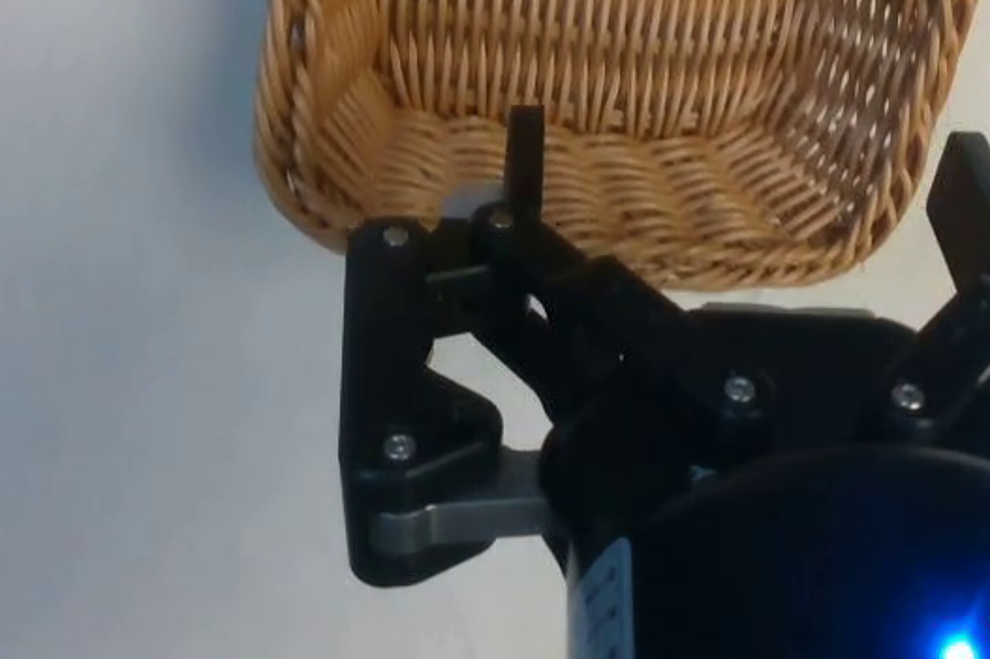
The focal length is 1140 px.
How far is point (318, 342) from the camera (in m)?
0.399
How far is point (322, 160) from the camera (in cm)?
30.8
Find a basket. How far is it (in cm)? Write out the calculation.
Location: (620, 201)
Opposite edges: (260, 63), (957, 63)
Span in the image = 957 - 260 = 697 px
True span ≈ 19.2 cm
Distance from the camera = focal length × true span / span in the image = 1140 × 19.2 / 697 = 31.4 cm
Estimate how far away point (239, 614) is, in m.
0.445
